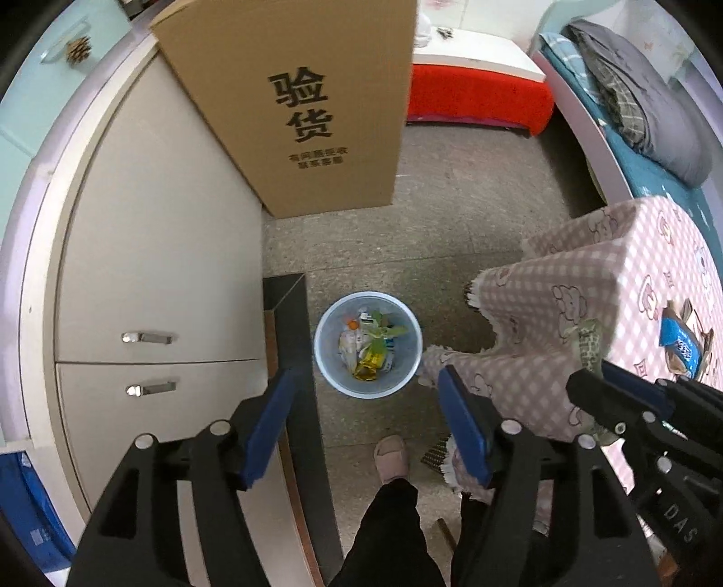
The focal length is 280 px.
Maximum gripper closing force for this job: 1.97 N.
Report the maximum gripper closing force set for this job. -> The maximum gripper closing force is 1.97 N.
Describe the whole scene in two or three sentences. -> Two black grippers with blue finger pads reach over a round bin holding wrappers and other litter on a grey floor. Pale cabinets with metal handles stand on the left, and a table with a pink checked cloth is on the right. A big cardboard box with Chinese characters and a bed with blue bedding are further back.
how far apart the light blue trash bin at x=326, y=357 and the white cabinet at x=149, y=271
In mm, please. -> 449 mm.
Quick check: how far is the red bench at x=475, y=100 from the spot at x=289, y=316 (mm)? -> 1059 mm.
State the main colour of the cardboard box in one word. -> Brown
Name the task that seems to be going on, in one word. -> Tidying
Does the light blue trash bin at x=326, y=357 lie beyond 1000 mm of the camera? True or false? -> False.
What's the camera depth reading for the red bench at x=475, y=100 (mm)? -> 787 mm.
